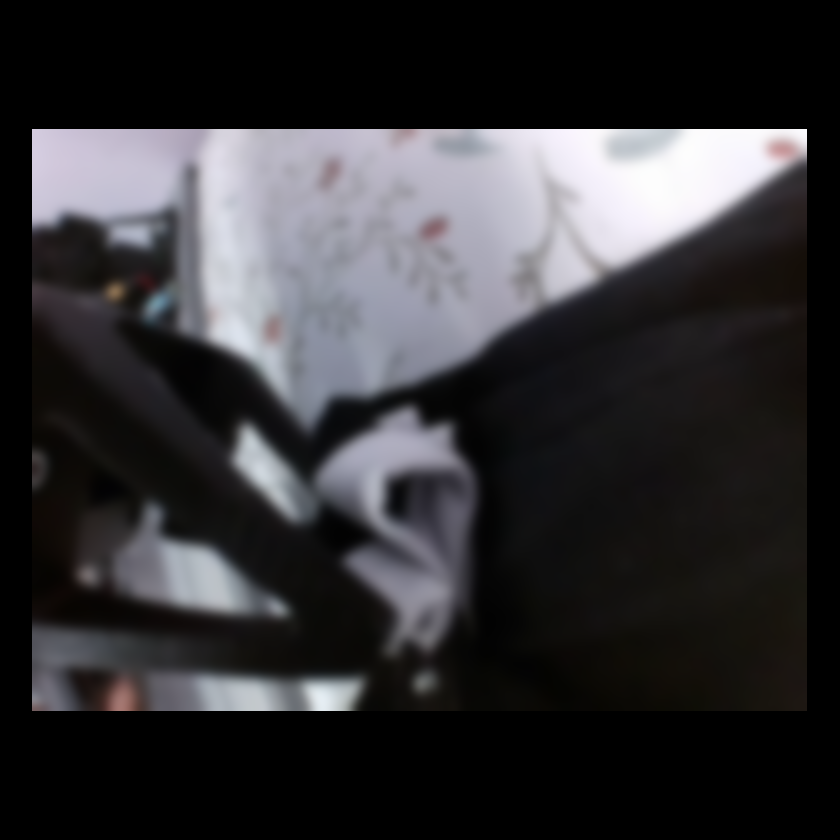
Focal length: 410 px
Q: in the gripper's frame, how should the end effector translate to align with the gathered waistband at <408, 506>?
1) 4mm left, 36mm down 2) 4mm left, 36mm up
2
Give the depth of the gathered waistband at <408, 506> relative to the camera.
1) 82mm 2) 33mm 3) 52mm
1
